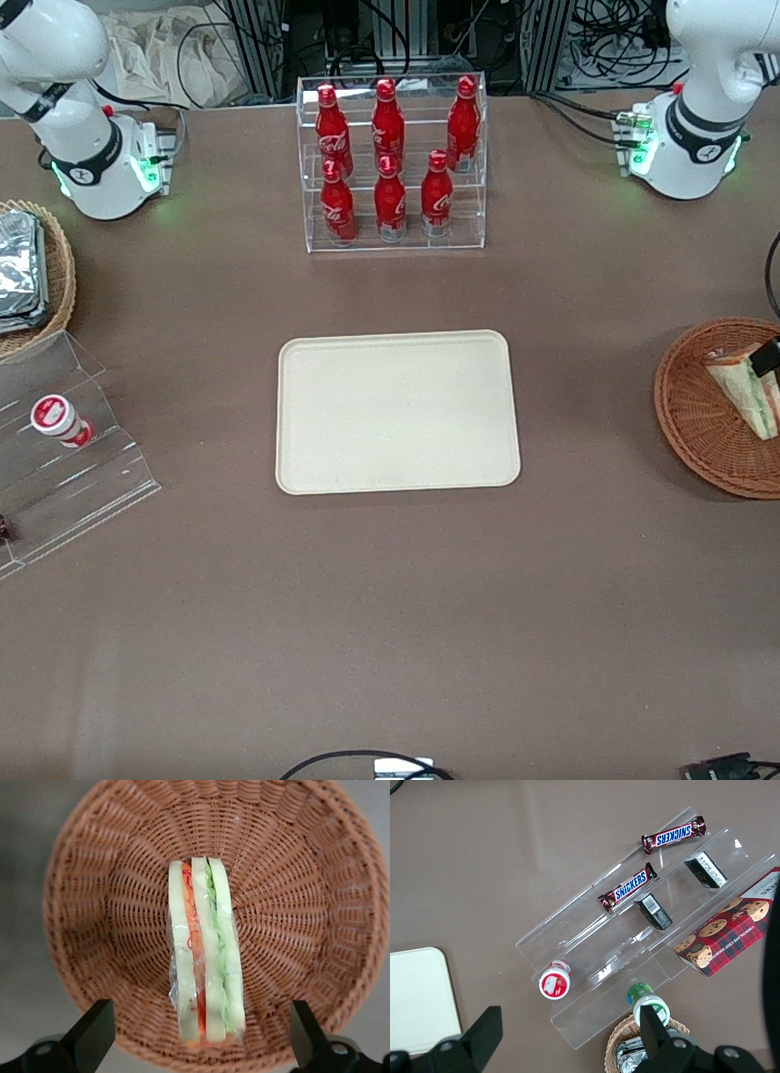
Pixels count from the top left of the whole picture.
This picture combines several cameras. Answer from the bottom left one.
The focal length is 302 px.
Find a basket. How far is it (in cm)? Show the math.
Location: (310, 873)
Edge pixels: (72, 999), (360, 814)
Apparent size = √((360 - 72)² + (999 - 814)²) = 342 px
True size ≈ 29.0 cm
Distance from the camera = focal length · true size / apparent size = 302 · 29.0 / 342 = 25.6 cm
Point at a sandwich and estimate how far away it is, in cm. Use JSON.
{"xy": [203, 951], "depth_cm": 21.8}
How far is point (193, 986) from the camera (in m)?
0.208
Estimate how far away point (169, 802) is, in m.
0.270
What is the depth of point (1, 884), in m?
0.304
